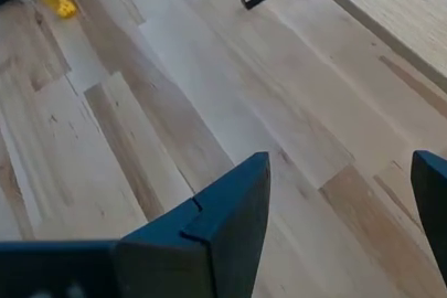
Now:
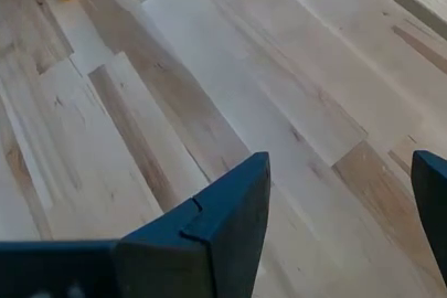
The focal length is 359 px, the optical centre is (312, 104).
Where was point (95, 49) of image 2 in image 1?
[91, 67]
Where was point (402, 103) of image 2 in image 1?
[387, 129]
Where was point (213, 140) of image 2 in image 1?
[204, 161]
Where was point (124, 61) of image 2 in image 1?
[119, 80]
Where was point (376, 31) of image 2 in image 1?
[364, 59]
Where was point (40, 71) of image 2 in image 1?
[35, 87]
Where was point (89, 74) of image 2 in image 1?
[85, 92]
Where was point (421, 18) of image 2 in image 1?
[402, 55]
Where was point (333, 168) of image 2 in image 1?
[320, 190]
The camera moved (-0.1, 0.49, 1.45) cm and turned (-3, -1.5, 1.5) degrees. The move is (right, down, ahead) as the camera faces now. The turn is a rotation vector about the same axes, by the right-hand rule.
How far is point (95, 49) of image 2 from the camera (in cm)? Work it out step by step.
Match in image 1: (91, 67)
Lens distortion: small
Corrected for the turn = (91, 67) rotated by (3, 1.5, -1.5) degrees = (101, 54)
Parallax in x = 101 − 95 = 6 px, too small to triangulate
Depth by eye ≈ 39.2 cm
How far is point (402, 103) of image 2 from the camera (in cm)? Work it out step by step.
Match in image 1: (387, 129)
Lens distortion: small
Corrected for the turn = (387, 129) rotated by (3, 1.5, -1.5) degrees = (397, 108)
Parallax in x = 397 − 402 = -5 px, too small to triangulate
Depth by eye ≈ 31.4 cm
